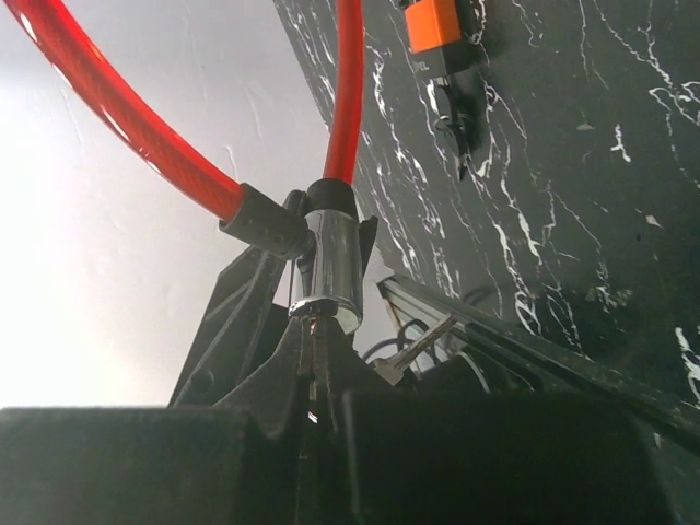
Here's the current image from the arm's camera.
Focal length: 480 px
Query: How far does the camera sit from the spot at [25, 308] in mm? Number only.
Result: 662
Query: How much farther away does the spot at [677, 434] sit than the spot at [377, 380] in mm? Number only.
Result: 173
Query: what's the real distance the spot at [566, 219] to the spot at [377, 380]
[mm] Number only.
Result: 204
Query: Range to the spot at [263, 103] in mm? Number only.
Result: 698
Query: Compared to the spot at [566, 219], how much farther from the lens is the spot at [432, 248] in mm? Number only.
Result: 218
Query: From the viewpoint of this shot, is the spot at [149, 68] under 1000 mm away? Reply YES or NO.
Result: YES.
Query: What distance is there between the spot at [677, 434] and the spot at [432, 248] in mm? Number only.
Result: 256
